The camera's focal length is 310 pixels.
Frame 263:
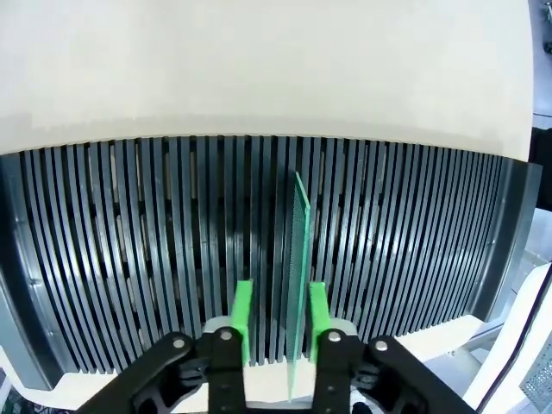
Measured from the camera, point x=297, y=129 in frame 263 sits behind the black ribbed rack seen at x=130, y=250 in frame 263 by 27 mm.
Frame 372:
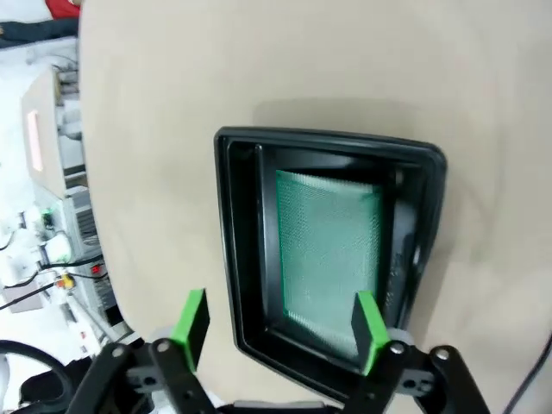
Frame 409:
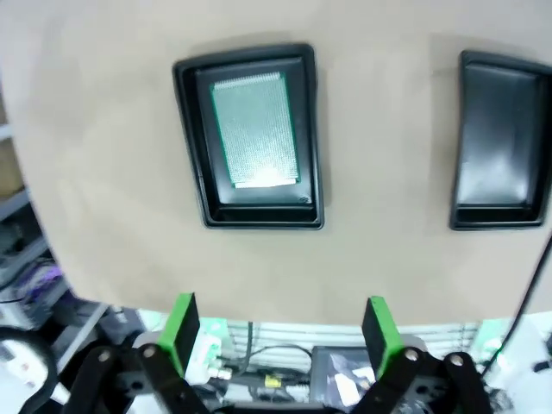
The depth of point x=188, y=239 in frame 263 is 186 mm.
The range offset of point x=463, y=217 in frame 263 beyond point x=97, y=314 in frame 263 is 58 mm.
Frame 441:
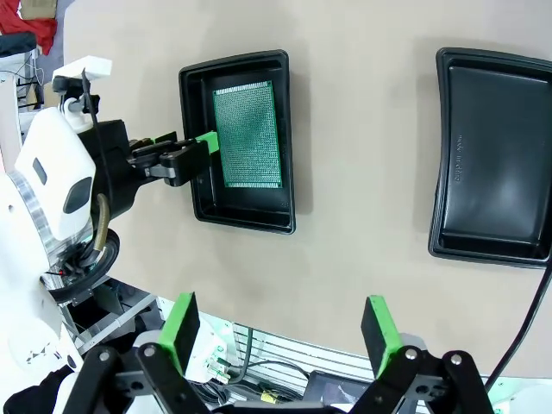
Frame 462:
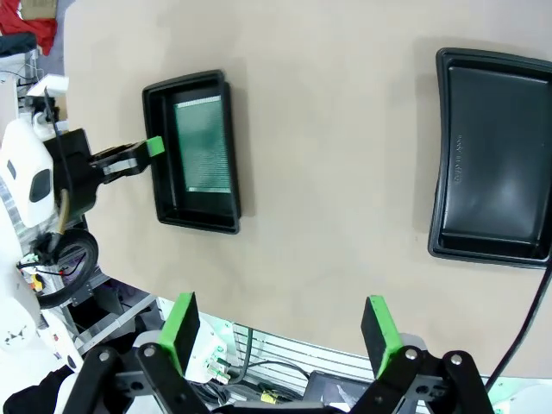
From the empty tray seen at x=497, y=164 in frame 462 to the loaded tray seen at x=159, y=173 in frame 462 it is 406 mm.
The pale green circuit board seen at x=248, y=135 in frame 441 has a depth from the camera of 342 mm.
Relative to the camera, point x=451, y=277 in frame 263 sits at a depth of 260 mm.
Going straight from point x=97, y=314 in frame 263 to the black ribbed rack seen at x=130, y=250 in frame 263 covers 59 mm.
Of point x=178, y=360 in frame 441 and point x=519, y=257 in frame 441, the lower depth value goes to point x=178, y=360 in frame 441.
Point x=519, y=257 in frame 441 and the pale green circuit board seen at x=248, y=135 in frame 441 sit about 317 mm from each other.
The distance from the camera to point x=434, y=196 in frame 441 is 278 mm.
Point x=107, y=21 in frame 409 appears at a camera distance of 275 mm.
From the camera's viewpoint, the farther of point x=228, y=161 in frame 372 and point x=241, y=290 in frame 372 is point x=241, y=290 in frame 372.
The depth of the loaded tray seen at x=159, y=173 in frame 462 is 401 mm.
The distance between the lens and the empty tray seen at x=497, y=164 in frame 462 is 236 mm.
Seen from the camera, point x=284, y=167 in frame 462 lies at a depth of 339 mm.
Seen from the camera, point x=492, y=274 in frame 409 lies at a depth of 349 mm.
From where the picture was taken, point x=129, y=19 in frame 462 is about 362 mm away.
